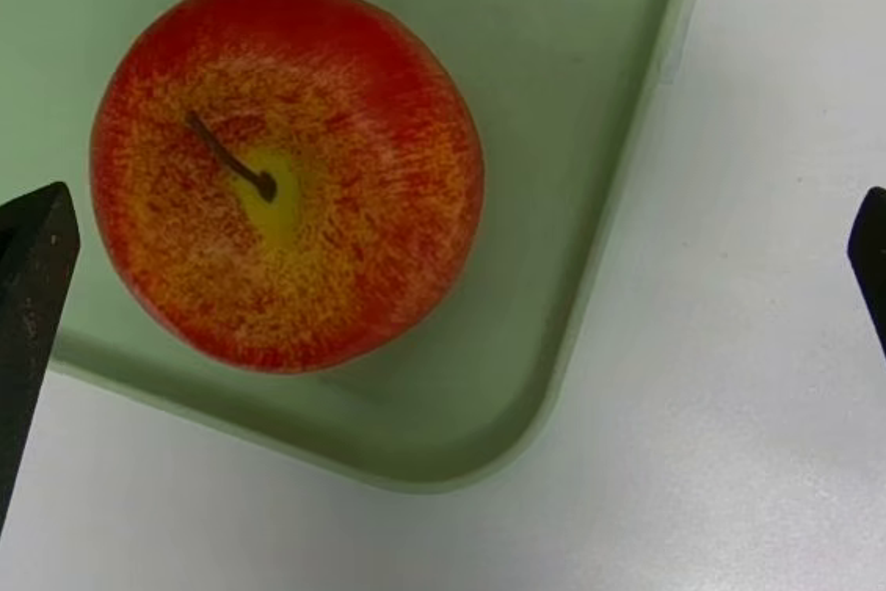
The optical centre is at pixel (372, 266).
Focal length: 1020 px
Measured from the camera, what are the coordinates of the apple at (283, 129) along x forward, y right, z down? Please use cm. (18.4, -1.6, -2.5)
